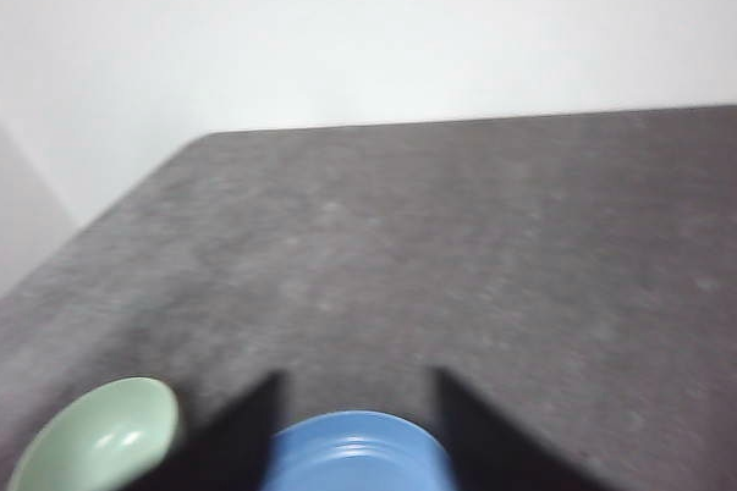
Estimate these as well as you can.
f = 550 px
The blue plate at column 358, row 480 lies ahead of the gripper tips, along the gripper axis, by 0.20 m.
